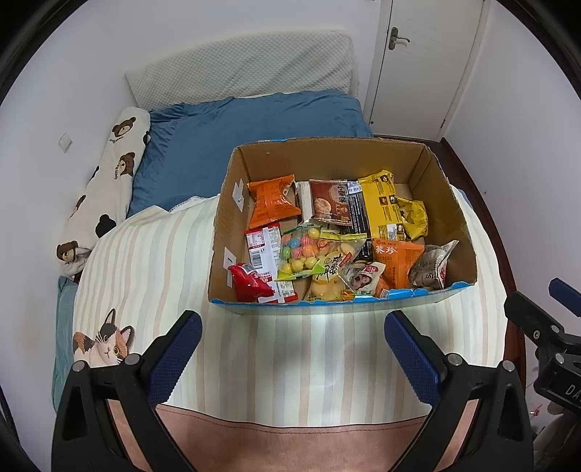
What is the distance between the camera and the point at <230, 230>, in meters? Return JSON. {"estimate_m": 0.32}
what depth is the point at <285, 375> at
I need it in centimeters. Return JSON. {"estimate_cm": 28}
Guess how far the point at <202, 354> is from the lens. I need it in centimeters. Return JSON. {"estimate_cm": 29}
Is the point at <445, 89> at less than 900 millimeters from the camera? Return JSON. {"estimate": false}
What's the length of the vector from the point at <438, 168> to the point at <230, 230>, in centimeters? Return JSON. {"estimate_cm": 34}
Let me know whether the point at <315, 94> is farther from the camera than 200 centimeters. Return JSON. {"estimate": false}
